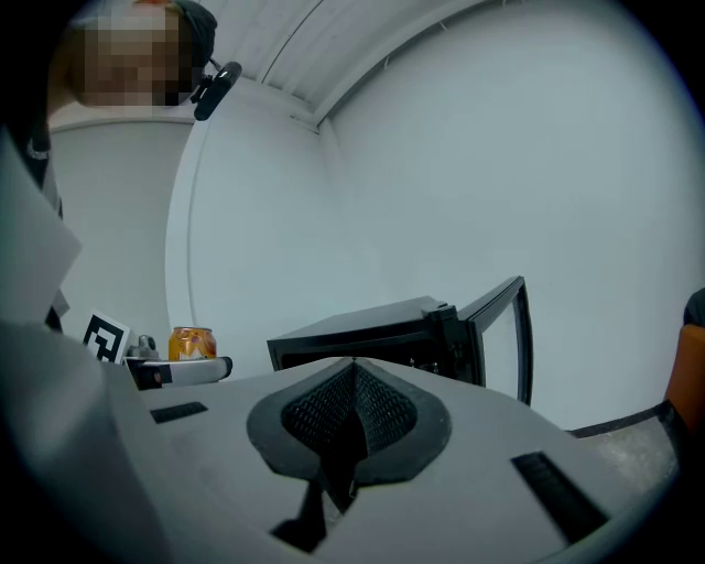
- the point at (234,153) distance from lens: 27.7 in
- measured depth of the point at (232,294): 24.1 in
- farther object (the point at (306,271) | the fridge at (380,329)): The point at (306,271)
- distance camera to the point at (207,333): 6.7 in
- range to the point at (449,221): 28.8 in
- the point at (398,199) depth value: 35.0 in
- the point at (310,197) observed depth: 40.0 in
